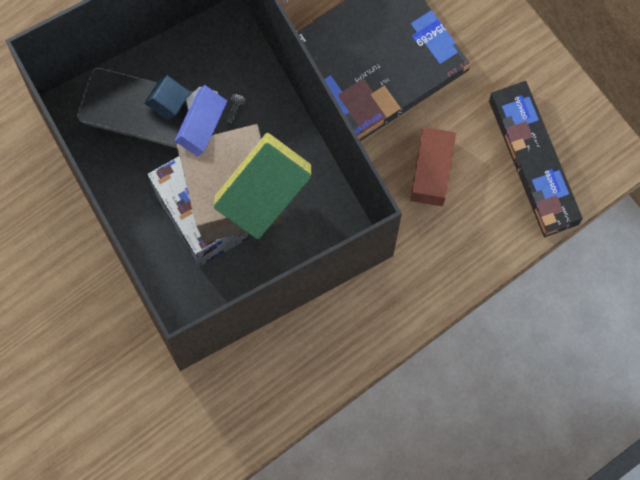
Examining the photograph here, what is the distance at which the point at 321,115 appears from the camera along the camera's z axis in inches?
92.77

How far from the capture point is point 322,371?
2378mm

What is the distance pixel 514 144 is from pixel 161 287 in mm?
471

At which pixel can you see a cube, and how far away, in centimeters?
(167,97), 232.7 centimeters

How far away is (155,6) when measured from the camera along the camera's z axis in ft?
7.800

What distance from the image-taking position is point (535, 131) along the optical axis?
2.411 meters

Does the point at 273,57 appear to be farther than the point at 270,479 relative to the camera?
No

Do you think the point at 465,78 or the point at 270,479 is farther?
the point at 270,479

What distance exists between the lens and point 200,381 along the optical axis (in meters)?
2.374

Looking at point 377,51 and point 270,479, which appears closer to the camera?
point 377,51

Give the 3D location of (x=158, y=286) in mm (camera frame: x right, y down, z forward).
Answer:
(-199, 57, 2397)

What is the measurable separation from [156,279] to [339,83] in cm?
33.5

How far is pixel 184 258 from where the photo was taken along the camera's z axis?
2406 millimetres

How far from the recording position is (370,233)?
2208mm

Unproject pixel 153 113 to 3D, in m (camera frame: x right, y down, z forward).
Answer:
(-0.203, -0.154, 2.366)

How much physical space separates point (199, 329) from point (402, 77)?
17.76 inches

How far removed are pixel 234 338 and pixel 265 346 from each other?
4.4cm

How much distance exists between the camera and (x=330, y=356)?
238.2 centimetres
